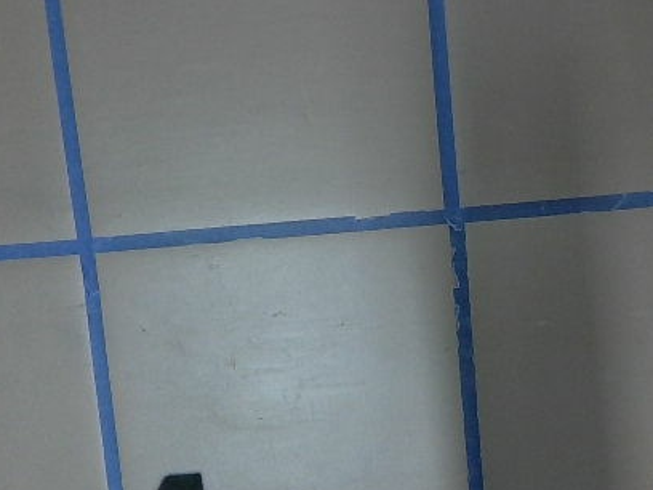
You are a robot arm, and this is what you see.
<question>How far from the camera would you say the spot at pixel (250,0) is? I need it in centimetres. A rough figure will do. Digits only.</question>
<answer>46</answer>
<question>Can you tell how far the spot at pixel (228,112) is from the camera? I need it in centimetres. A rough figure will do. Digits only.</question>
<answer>47</answer>
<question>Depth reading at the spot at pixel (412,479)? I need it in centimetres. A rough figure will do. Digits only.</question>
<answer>49</answer>
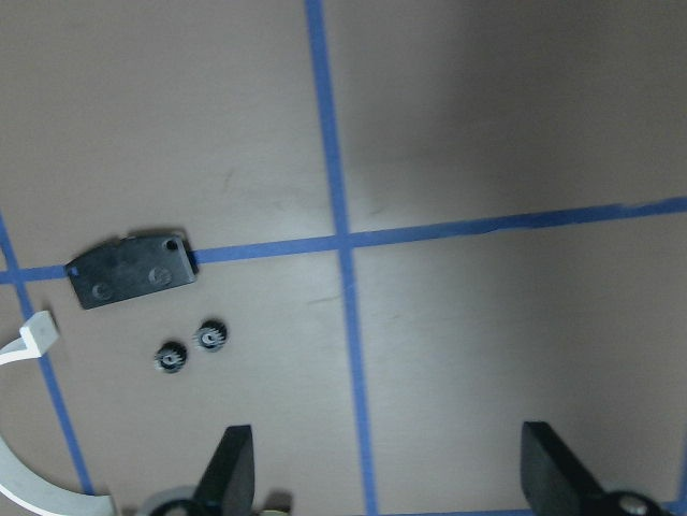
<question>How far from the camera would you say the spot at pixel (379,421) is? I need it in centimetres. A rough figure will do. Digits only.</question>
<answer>38</answer>
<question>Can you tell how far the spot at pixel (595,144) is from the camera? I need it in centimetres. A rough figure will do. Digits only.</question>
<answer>30</answer>
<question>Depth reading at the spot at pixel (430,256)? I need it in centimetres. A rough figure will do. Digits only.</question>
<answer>33</answer>
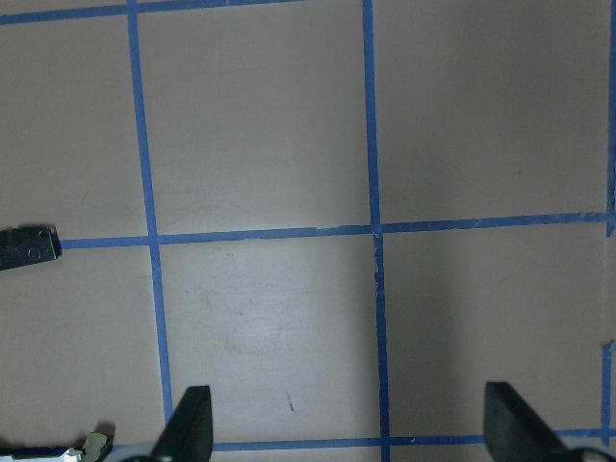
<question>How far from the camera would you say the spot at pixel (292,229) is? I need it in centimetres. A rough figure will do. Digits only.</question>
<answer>47</answer>
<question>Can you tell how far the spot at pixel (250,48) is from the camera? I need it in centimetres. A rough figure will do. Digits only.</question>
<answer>46</answer>
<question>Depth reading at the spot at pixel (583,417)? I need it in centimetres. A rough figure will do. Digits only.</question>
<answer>49</answer>
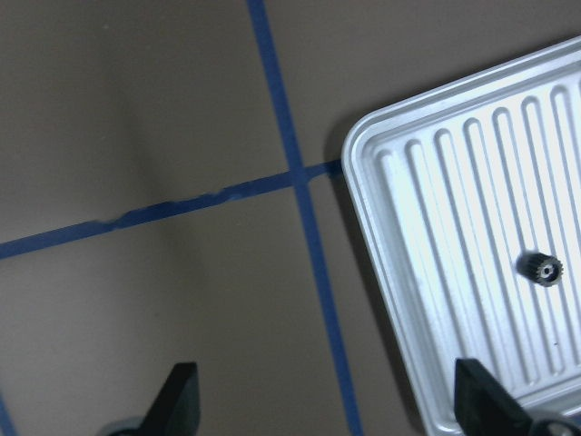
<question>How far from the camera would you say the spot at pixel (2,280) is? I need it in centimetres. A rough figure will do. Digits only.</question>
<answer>28</answer>
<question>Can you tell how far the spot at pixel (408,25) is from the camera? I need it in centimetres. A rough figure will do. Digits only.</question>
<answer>27</answer>
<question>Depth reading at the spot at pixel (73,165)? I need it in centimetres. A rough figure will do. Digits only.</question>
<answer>27</answer>
